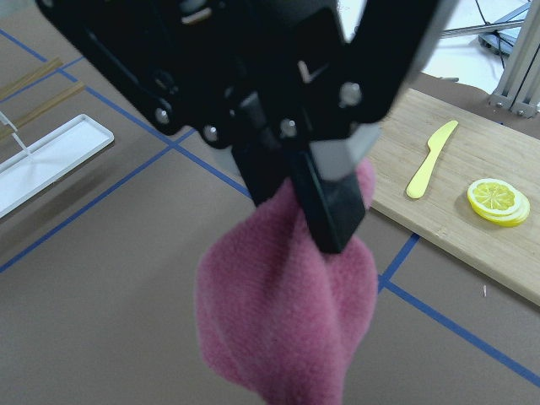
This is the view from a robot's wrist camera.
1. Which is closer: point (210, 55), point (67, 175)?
Point (210, 55).
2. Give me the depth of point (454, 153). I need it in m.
About 0.556 metres from the camera.
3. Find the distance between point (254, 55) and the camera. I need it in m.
Approximately 0.089 metres.
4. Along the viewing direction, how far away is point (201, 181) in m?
0.595 metres.
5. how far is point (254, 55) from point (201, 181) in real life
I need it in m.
Straight line: 0.517 metres.
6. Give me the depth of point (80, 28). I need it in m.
Its depth is about 0.106 metres.
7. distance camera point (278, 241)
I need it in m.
Its depth is about 0.143 metres.
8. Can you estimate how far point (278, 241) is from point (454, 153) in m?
My estimate is 0.494 metres.
